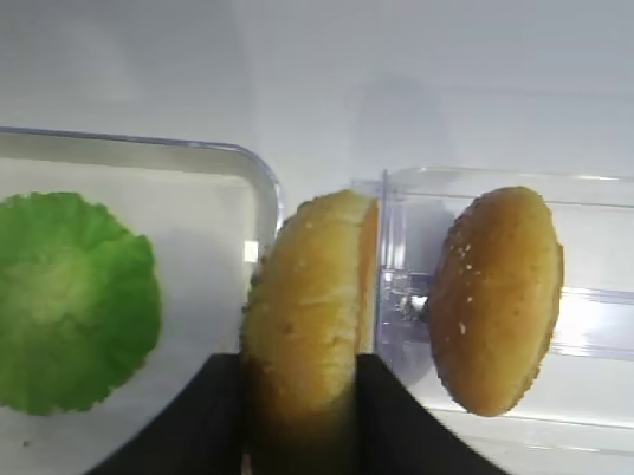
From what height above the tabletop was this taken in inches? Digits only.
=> 11.9
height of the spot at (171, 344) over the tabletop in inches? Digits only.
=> 0.0
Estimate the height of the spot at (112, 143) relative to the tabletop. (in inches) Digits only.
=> 0.9
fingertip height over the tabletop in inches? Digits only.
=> 7.1
